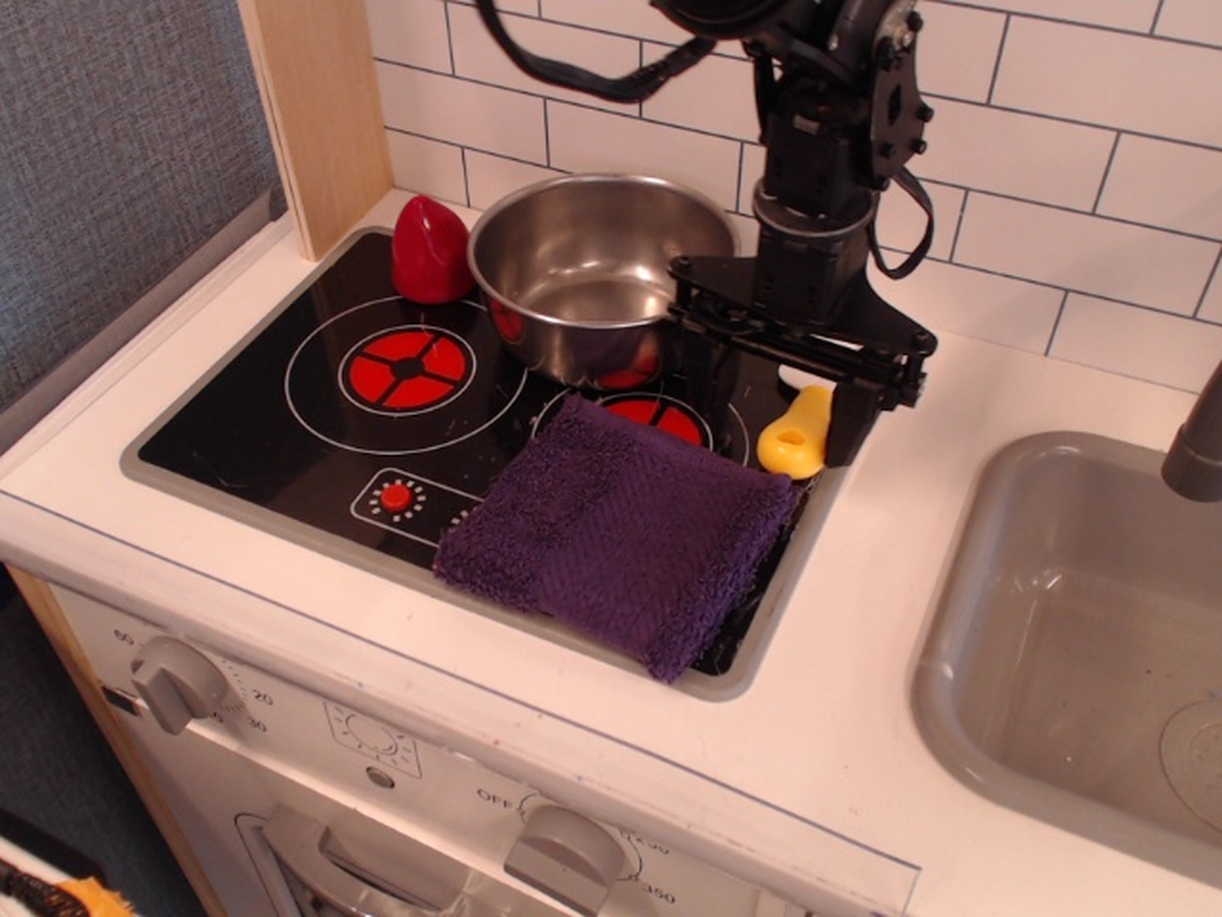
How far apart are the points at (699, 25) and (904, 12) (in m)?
0.085
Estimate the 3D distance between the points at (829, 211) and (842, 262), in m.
0.030
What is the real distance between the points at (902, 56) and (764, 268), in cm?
9.0
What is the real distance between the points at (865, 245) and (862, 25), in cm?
11.6
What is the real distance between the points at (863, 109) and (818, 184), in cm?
2.6
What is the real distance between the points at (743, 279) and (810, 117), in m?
0.082
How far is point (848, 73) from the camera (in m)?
0.329
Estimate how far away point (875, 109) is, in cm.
34.5
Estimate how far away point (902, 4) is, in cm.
33.3
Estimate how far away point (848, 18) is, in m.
0.312
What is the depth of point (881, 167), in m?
0.369
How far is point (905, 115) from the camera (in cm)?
36.6
